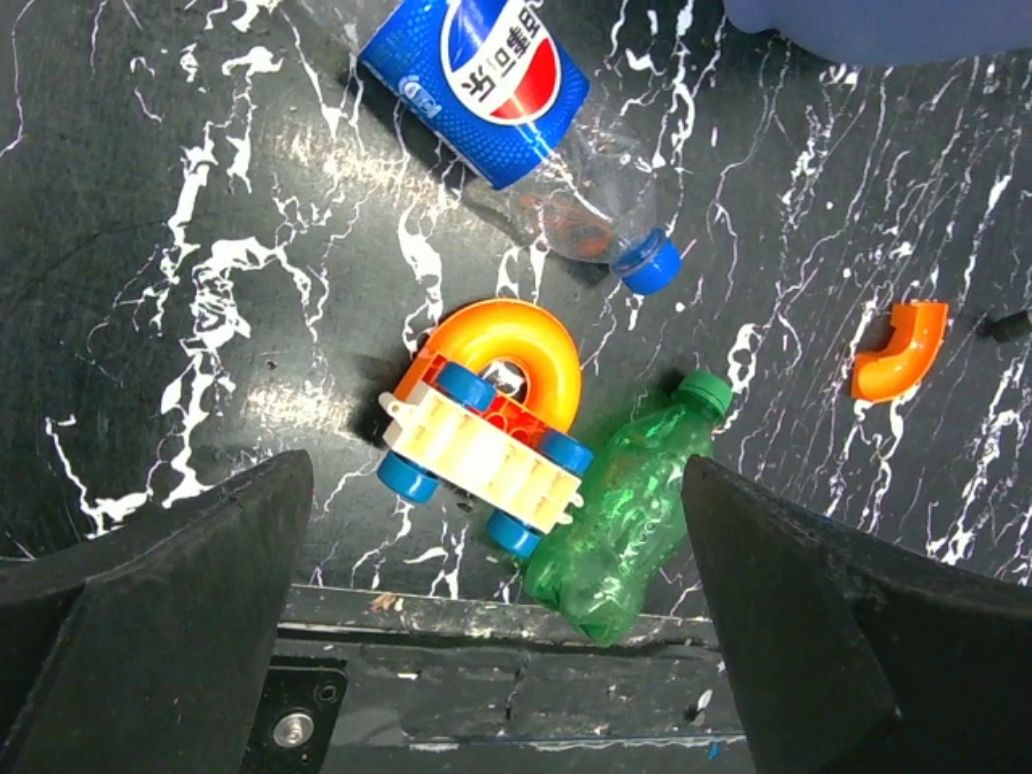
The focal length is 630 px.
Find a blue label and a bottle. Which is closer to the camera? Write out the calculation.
Blue label: at (478, 65), depth ~ 23.5 cm
Bottle: at (592, 568), depth ~ 31.4 cm
Comparison: 23.5 < 31.4
Closer to the camera: blue label
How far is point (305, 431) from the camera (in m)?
0.299
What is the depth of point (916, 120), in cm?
40.7
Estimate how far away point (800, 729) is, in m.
0.091
